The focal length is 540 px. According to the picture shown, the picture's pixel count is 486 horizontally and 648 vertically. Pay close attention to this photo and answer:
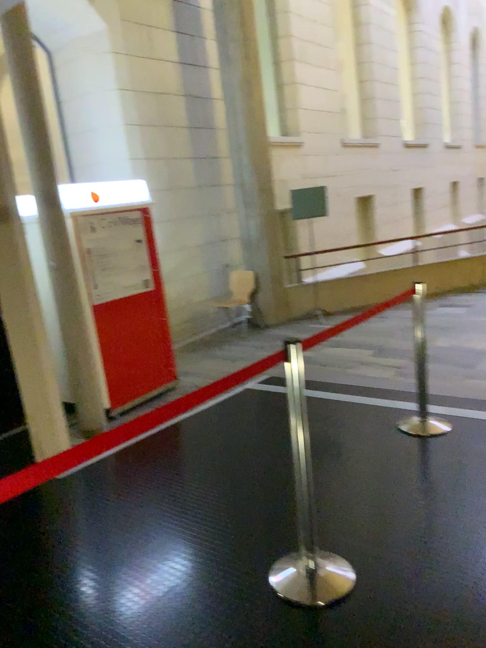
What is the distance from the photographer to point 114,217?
15.5 ft

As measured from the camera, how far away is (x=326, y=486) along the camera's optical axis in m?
2.99

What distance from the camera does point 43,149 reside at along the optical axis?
4242 millimetres

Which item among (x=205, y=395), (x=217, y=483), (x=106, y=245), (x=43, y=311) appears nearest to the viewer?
(x=205, y=395)

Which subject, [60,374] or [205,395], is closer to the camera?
[205,395]

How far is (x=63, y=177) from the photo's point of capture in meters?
4.92

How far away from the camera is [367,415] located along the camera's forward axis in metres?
4.06

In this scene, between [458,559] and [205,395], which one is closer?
[205,395]

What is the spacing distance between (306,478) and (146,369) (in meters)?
2.73

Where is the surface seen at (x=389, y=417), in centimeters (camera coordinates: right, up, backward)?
(109, -74, -396)

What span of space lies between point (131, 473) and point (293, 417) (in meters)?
1.64

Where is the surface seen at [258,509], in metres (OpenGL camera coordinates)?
(0.09, -1.01, -2.83)

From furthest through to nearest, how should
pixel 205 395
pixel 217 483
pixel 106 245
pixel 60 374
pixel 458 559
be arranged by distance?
pixel 106 245 > pixel 60 374 > pixel 217 483 > pixel 458 559 > pixel 205 395

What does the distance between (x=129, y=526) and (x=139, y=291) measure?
100 inches

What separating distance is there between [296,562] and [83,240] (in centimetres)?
318

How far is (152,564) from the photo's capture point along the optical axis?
7.91ft

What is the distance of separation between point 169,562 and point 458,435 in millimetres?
2111

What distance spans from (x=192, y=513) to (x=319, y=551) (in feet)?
2.46

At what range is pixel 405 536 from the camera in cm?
245

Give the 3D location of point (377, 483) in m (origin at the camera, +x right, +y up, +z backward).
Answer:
(0.75, -0.92, -2.97)

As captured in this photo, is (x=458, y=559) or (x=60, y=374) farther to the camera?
(x=60, y=374)

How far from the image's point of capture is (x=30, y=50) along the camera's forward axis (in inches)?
159

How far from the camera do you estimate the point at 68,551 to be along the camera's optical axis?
2.56 m
